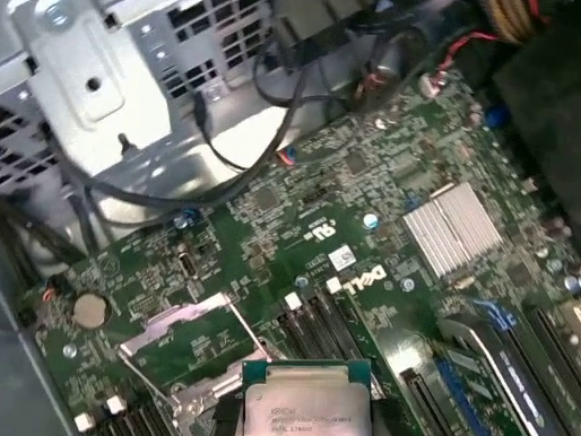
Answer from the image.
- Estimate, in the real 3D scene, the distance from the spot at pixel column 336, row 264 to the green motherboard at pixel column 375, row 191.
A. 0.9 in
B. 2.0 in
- B.
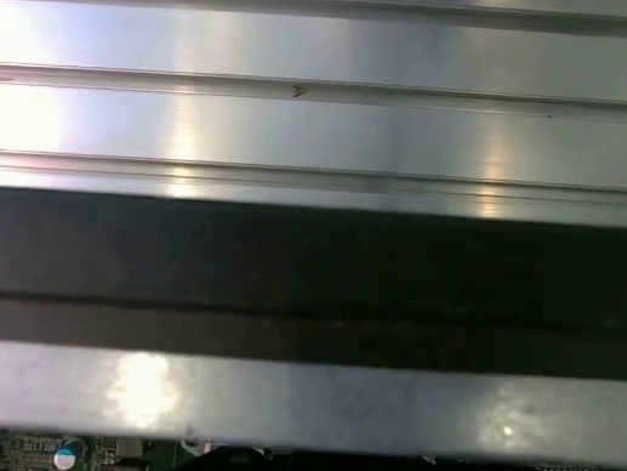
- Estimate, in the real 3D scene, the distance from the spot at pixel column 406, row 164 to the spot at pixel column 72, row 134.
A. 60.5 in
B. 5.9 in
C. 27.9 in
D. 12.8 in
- B.
